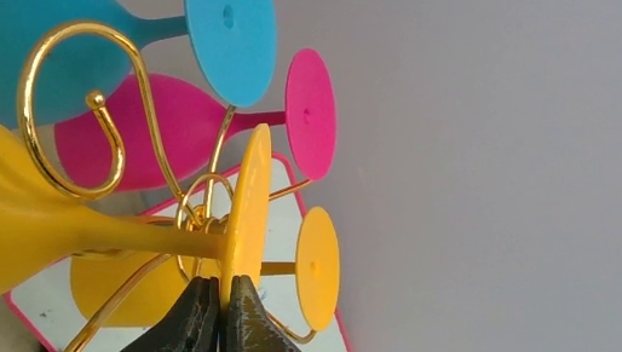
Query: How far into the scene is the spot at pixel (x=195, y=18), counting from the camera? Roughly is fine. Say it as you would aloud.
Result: Nineteen centimetres.
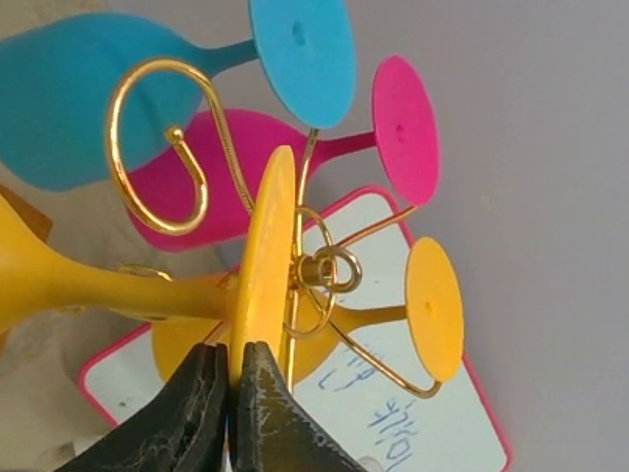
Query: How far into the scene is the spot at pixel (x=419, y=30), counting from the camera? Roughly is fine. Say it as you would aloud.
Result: Fifty-six centimetres.
